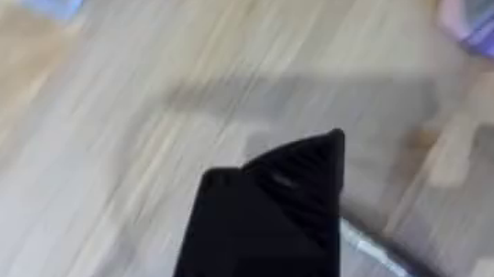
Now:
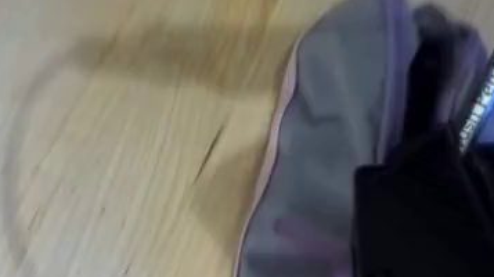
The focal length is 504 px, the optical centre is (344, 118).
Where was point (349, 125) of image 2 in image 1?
out of view
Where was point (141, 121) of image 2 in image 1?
out of view
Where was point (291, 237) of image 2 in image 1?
out of view
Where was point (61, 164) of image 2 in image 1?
out of view
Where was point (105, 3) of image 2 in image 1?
out of view
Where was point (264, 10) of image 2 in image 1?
out of view
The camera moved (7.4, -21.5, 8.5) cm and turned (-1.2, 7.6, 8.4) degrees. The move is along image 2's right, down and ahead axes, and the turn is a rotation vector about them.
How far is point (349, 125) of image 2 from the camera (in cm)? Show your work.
In image 1: out of view, so can't triangulate
Depth by eye ≈ 19.7 cm
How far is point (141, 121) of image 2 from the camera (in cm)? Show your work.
In image 1: out of view, so can't triangulate
Depth by eye ≈ 24.9 cm
